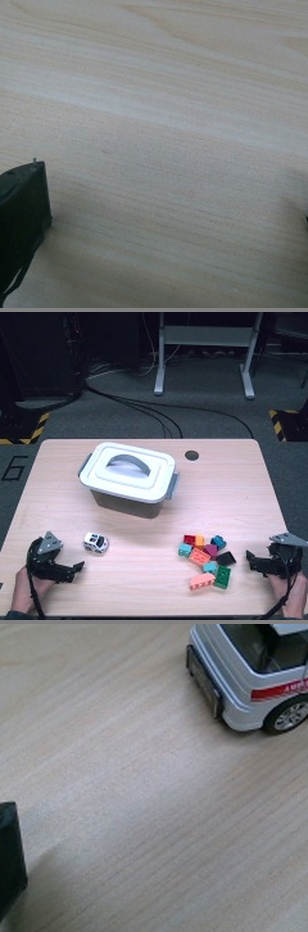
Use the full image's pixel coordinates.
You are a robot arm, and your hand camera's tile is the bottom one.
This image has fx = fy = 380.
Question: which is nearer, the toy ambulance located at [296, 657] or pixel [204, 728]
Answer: The toy ambulance located at [296, 657], I think.

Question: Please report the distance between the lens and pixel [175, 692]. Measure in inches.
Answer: Estimated at 5.1 inches.

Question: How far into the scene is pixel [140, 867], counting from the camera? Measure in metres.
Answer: Maybe 0.102 metres.

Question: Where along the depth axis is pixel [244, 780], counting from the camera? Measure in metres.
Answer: Somewhere near 0.113 metres.

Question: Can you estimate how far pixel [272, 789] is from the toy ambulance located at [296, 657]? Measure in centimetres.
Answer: About 3.8 centimetres, straight-line.

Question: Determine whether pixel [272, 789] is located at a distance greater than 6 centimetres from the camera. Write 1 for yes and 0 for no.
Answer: 1

